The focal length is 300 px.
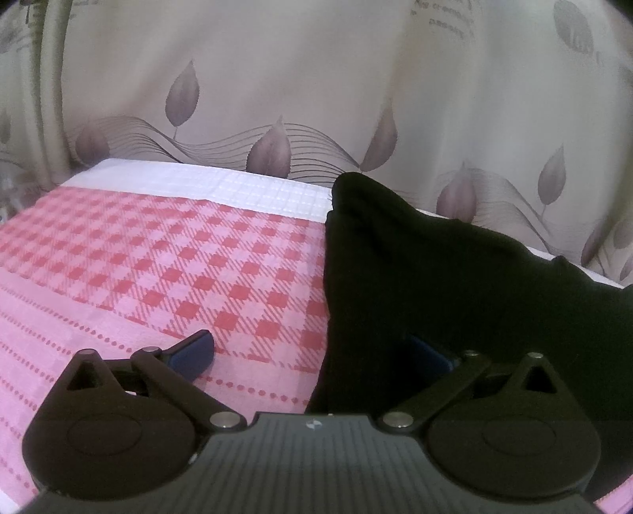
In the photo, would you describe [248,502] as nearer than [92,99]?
Yes

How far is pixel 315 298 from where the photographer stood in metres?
0.196

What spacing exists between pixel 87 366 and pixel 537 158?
450mm

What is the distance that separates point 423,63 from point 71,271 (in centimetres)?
38.4

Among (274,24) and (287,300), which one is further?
(274,24)

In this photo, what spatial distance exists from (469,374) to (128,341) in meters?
0.166

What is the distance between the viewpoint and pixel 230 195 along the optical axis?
0.296 meters

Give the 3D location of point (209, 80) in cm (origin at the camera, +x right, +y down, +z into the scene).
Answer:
(-12.8, -22.1, 29.5)

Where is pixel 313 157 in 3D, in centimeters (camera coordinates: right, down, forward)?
(0.0, -12.6, 34.0)

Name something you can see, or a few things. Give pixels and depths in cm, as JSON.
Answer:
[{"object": "white strip", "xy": [222, 185], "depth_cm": 31.5}, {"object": "bed", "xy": [138, 253], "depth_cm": 20.1}]

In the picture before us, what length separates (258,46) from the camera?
26.5 cm

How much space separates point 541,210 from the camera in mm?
317

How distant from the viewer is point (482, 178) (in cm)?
31.3

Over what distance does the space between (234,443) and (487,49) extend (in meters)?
0.385

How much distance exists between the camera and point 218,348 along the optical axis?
15.1 cm

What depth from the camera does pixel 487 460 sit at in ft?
0.135

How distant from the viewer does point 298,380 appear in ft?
0.472

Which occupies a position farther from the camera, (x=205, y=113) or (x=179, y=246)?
(x=205, y=113)
